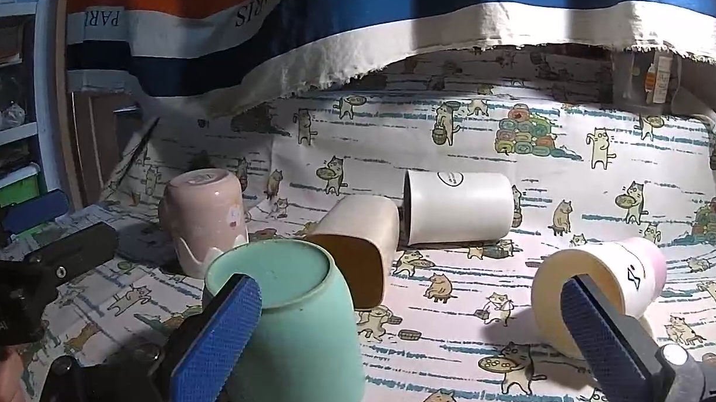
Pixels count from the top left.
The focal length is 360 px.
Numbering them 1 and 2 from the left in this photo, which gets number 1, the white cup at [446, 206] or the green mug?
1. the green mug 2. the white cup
1
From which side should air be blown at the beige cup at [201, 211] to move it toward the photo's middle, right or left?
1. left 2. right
1
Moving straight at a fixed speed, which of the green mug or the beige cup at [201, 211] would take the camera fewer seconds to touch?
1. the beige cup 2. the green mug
2
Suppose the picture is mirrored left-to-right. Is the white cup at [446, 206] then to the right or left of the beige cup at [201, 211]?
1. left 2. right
1
